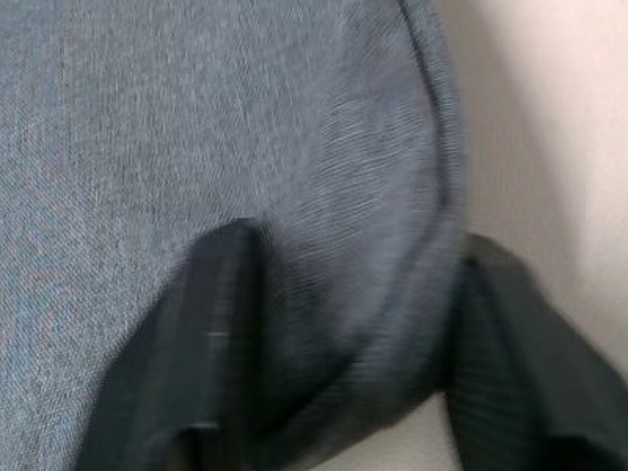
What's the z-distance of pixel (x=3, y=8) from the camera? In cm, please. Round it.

Judging by eye, pixel (x=3, y=8) is 13 centimetres from the camera.

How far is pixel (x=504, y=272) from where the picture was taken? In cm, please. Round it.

The z-distance from the camera to pixel (x=504, y=272) is 7 centimetres.

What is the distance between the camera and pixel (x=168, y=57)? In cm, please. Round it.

From where the picture was taken, pixel (x=168, y=57) is about 11 centimetres away.

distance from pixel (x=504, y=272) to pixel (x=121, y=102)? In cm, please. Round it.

The vector from pixel (x=504, y=272) to pixel (x=121, y=102) has a length of 8 centimetres.

